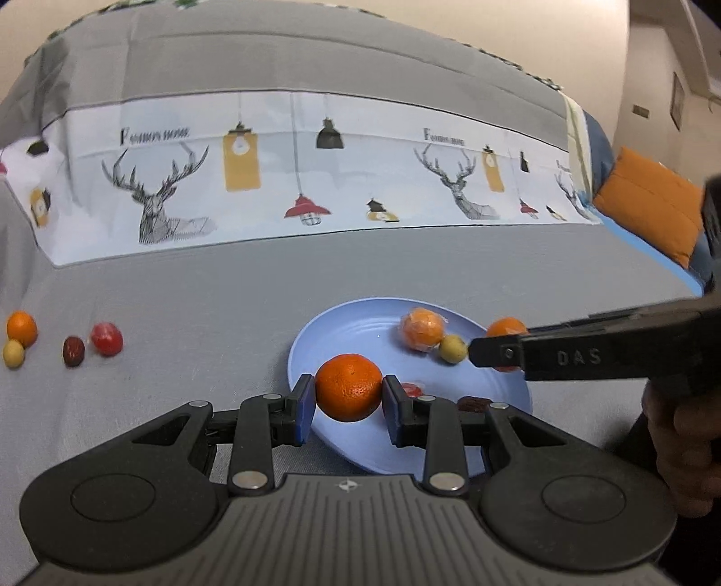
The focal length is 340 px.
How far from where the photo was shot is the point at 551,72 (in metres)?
0.97

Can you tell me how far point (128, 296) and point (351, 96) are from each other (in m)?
0.55

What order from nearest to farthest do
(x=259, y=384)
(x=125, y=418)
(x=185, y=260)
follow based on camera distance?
1. (x=125, y=418)
2. (x=259, y=384)
3. (x=185, y=260)

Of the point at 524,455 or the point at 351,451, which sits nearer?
the point at 524,455

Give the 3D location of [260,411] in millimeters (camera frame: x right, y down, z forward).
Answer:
(-27, 32, 93)

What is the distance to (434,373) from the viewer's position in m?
0.29

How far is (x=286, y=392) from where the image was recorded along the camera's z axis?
254 mm

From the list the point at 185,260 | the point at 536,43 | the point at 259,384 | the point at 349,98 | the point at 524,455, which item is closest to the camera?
the point at 524,455

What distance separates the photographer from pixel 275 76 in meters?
0.51

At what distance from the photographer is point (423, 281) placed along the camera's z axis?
17.02 inches

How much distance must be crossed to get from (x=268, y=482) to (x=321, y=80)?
683 mm

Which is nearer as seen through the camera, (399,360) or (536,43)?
(399,360)

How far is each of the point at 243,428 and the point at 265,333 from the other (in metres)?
0.23

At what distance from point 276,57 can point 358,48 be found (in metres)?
0.18

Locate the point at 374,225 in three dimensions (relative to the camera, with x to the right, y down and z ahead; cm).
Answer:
(4.1, -13.2, 56.8)

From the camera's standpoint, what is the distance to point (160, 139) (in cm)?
45.7

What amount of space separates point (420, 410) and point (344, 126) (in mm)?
614

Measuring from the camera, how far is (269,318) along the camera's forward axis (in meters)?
0.33

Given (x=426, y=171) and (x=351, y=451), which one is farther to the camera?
(x=426, y=171)

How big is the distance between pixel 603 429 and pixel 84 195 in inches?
30.61

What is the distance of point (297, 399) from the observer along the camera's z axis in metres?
0.11

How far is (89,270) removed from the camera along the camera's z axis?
34.5 cm

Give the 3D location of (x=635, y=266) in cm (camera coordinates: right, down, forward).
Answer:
(78.5, -9.9, 67.4)
